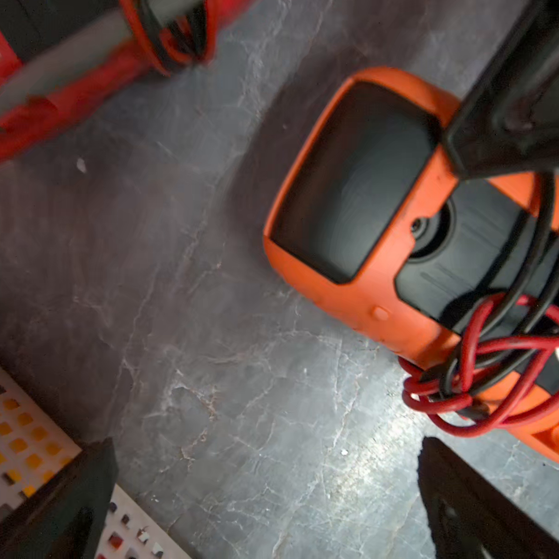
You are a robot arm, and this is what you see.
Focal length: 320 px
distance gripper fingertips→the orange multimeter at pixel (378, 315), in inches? 2.2in.
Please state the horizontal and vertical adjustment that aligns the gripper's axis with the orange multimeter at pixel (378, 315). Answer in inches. Right 1.5in, up 1.2in.
